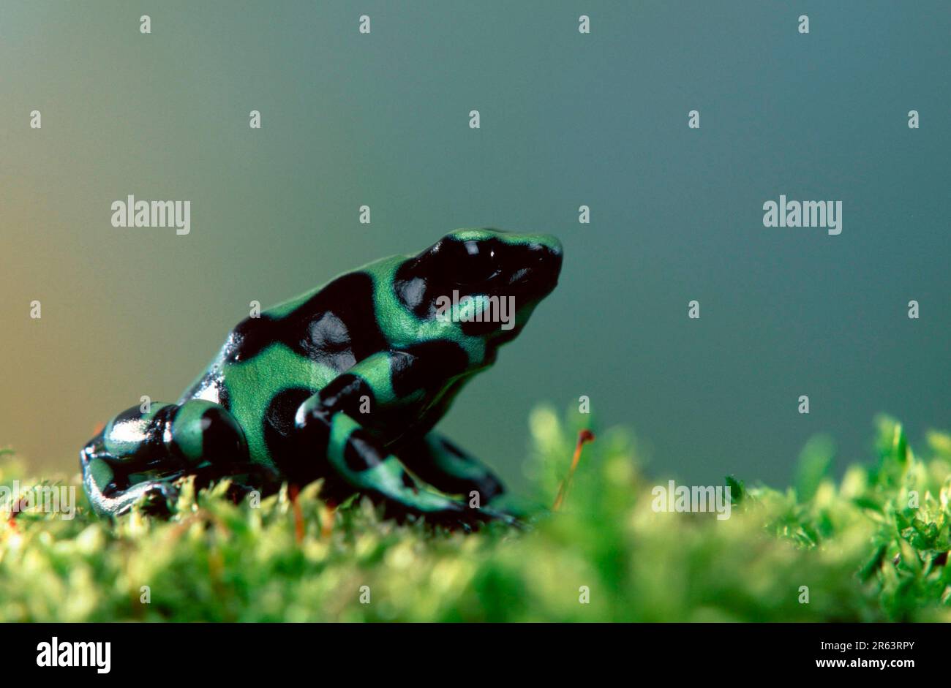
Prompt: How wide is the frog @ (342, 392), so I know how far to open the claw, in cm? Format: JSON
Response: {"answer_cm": 1.6}

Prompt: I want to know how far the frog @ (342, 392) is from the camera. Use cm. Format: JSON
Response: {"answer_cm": 6.6}

